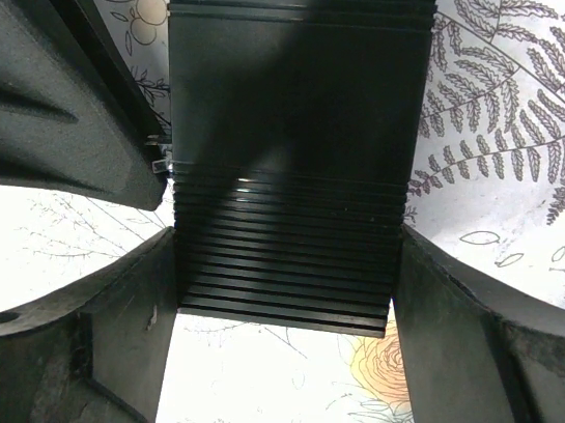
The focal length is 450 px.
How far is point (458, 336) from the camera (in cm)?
8.3
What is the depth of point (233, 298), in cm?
13.6
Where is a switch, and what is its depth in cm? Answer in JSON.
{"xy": [289, 102], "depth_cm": 11.5}
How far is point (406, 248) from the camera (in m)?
0.121
